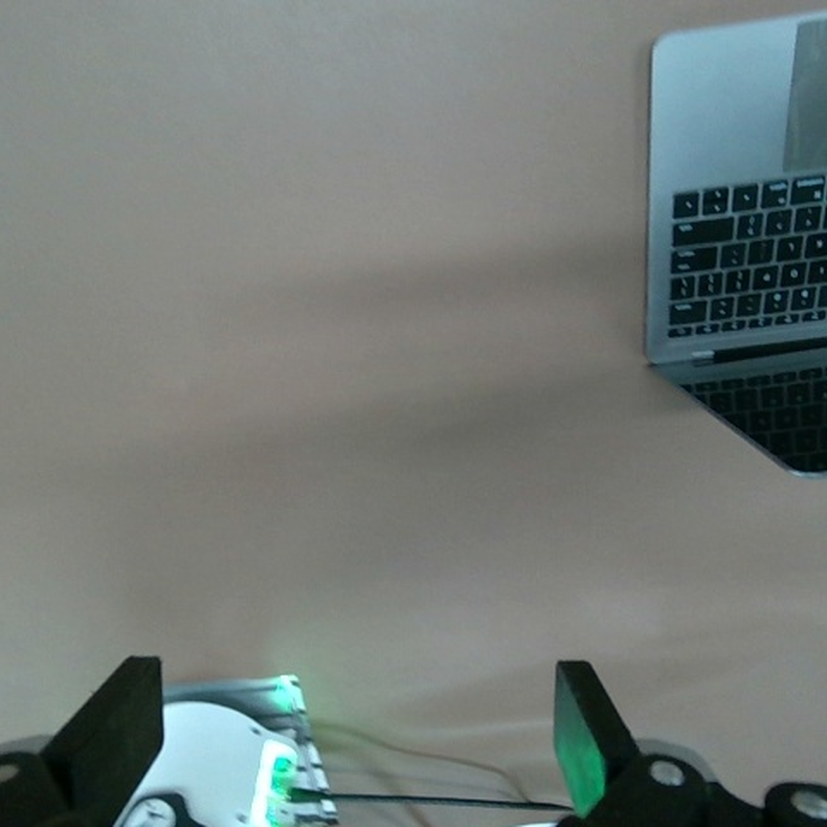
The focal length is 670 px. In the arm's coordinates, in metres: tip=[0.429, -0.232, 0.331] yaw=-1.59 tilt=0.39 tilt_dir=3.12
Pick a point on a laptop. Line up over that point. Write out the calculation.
Laptop: at (798, 224)
Going straight down, the gripper lands at: (386, 288)
Offset right in the image ≈ 0.275 m
Offset up in the image ≈ 0.040 m
Image right, in the arm's axes = (cos(yaw), sin(yaw)) = (cos(-1.59), sin(-1.59)) = (-0.019, -1.000)
Image up, in the arm's axes = (-sin(yaw), cos(yaw)) = (1.000, -0.019)
Move = offset right · image right + offset up · image up = 0.275 · (-0.019, -1.000) + 0.040 · (1.000, -0.019) = (0.035, -0.276) m
Goal = tip + move = (0.429, -0.232) + (0.035, -0.276) = (0.464, -0.508) m
Length of the move = √(0.035² + (-0.276)²) = 0.278 m
Lined up to begin with (within 0.02 m)? 0.278 ≥ 0.02, so no
